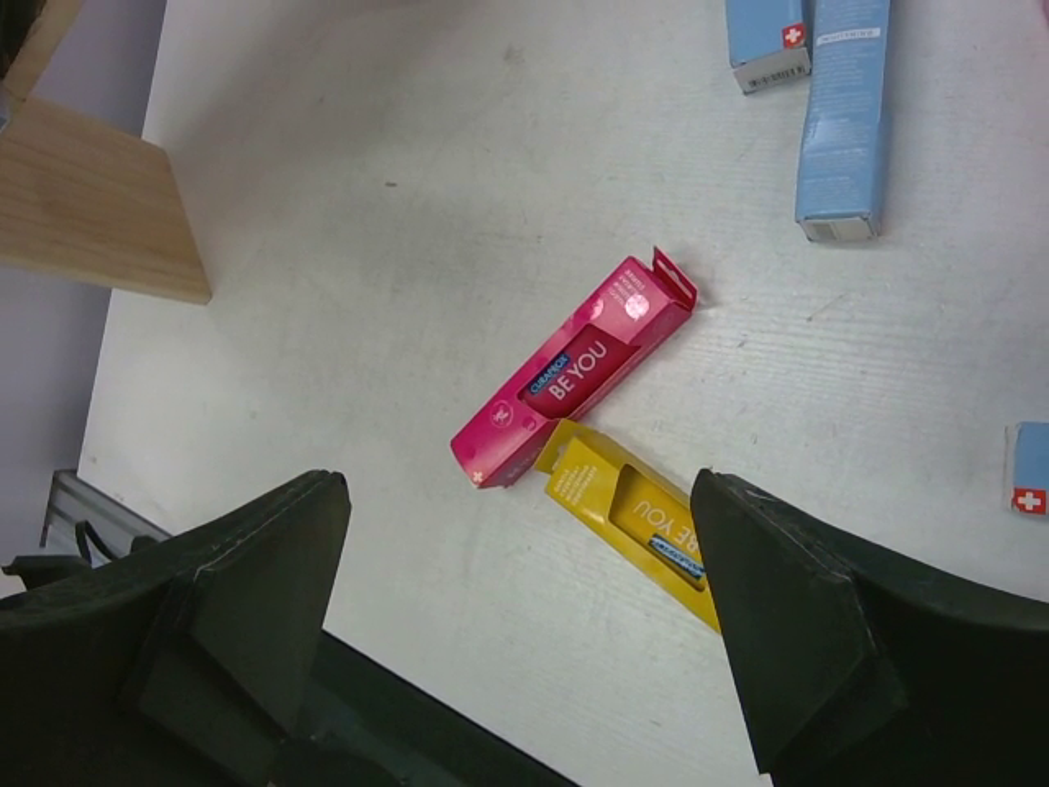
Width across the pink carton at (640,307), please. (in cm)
4.5cm
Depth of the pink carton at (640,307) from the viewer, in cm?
34.5cm
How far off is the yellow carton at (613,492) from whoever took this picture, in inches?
13.6in
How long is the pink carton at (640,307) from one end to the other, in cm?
17.1cm
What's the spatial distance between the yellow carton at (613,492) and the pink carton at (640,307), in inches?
3.9in
